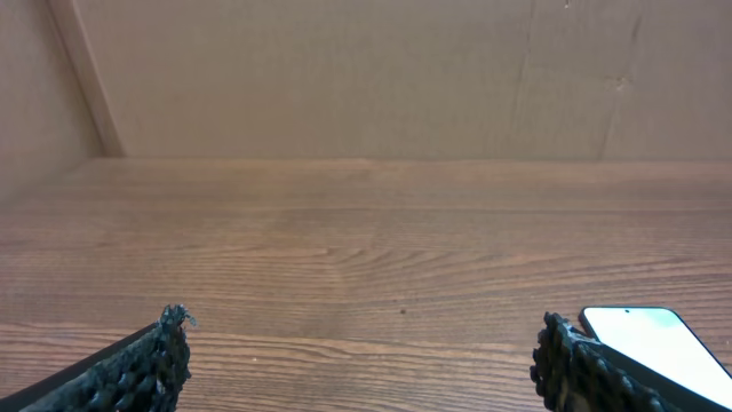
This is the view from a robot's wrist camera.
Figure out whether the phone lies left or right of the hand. right
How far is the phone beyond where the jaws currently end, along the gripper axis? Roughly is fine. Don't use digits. fifteen centimetres
